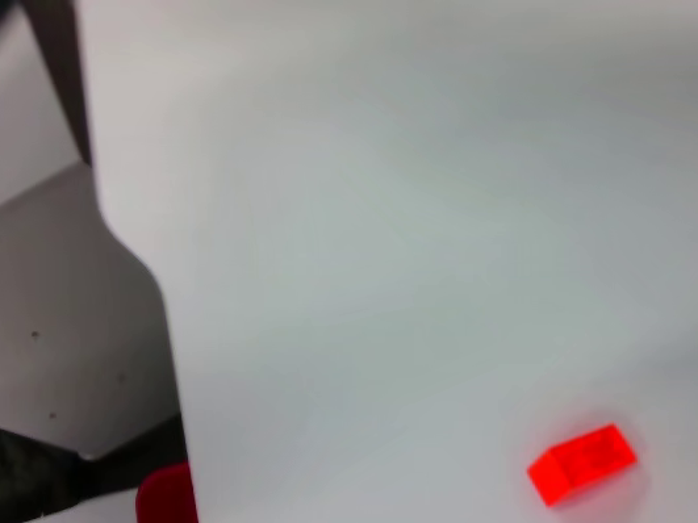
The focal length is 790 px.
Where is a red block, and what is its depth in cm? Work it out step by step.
Location: (581, 463)
Opposite edges: (535, 484), (624, 440)
Size in pixels = √((624 − 535)² + (484 − 440)²) = 99 px
True size ≈ 3.5 cm
Depth = focal length × true size ÷ size in pixels = 790 × 3.5 ÷ 99 = 27.9 cm
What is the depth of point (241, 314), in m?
0.334
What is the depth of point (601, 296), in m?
0.307
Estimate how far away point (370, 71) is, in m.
0.364
